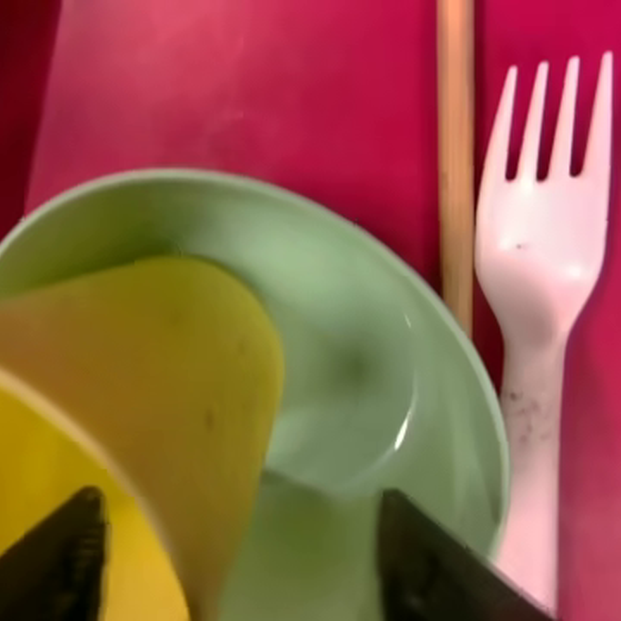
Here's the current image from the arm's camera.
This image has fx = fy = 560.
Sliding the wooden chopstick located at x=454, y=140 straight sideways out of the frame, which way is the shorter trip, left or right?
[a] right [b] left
a
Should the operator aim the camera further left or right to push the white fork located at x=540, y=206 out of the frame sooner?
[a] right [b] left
b
